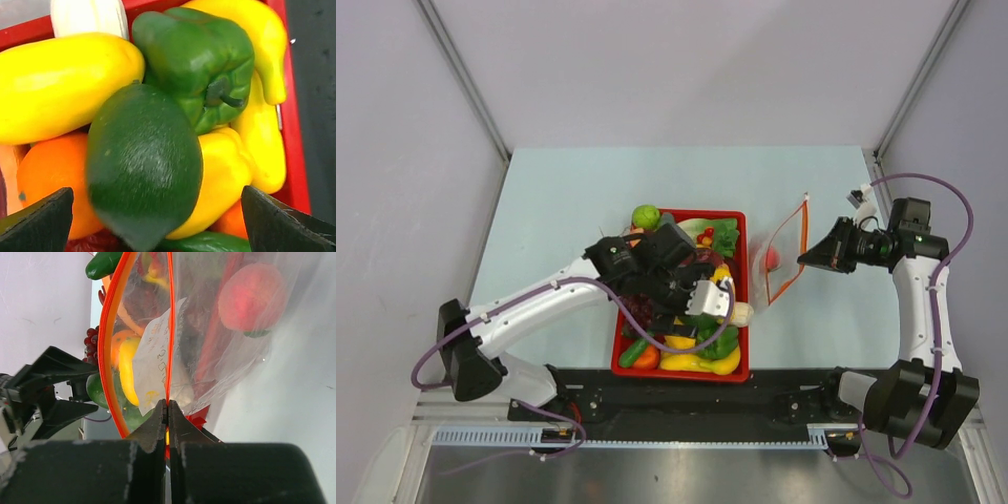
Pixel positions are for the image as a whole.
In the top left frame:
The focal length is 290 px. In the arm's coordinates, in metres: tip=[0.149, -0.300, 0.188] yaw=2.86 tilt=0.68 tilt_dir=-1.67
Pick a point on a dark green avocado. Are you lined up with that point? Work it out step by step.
Dark green avocado: at (143, 166)
Spot straight below the gripper: (157, 189)
Error right in the picture ≈ -0.005 m
Error up in the picture ≈ 0.014 m
Picture right, in the arm's axes = (cos(yaw), sin(yaw)) = (cos(2.86), sin(2.86)) = (-0.961, 0.278)
Picture up, in the arm's axes = (-sin(yaw), cos(yaw)) = (-0.278, -0.961)
Move = error right · picture right + error up · picture up = -0.005 · (-0.961, 0.278) + 0.014 · (-0.278, -0.961) = (0.001, -0.015) m
Goal = tip + move = (0.149, -0.300) + (0.001, -0.015) = (0.150, -0.315) m
Distance to move = √(0.001² + (-0.015)²) = 0.015 m
Lined up (within 0.02 m)? 0.015 < 0.02, so yes
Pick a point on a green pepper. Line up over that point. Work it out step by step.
Green pepper: at (198, 63)
Spot straight below the gripper: (157, 189)
Error right in the picture ≈ 0.019 m
Error up in the picture ≈ 0.066 m
Picture right, in the arm's axes = (cos(yaw), sin(yaw)) = (cos(2.86), sin(2.86)) = (-0.961, 0.278)
Picture up, in the arm's axes = (-sin(yaw), cos(yaw)) = (-0.278, -0.961)
Move = error right · picture right + error up · picture up = 0.019 · (-0.961, 0.278) + 0.066 · (-0.278, -0.961) = (-0.037, -0.058) m
Goal = tip + move = (0.149, -0.300) + (-0.037, -0.058) = (0.112, -0.358) m
Distance to move = √((-0.037)² + (-0.058)²) = 0.069 m
Lined up to begin with (within 0.02 m)? 0.069 ≥ 0.02, so no
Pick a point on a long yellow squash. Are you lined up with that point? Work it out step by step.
Long yellow squash: at (41, 88)
Spot straight below the gripper: (157, 189)
Error right in the picture ≈ -0.066 m
Error up in the picture ≈ 0.052 m
Picture right, in the arm's axes = (cos(yaw), sin(yaw)) = (cos(2.86), sin(2.86)) = (-0.961, 0.278)
Picture up, in the arm's axes = (-sin(yaw), cos(yaw)) = (-0.278, -0.961)
Move = error right · picture right + error up · picture up = -0.066 · (-0.961, 0.278) + 0.052 · (-0.278, -0.961) = (0.049, -0.068) m
Goal = tip + move = (0.149, -0.300) + (0.049, -0.068) = (0.198, -0.368) m
Distance to move = √(0.049² + (-0.068)²) = 0.084 m
Lined up (within 0.02 m)? 0.084 ≥ 0.02, so no
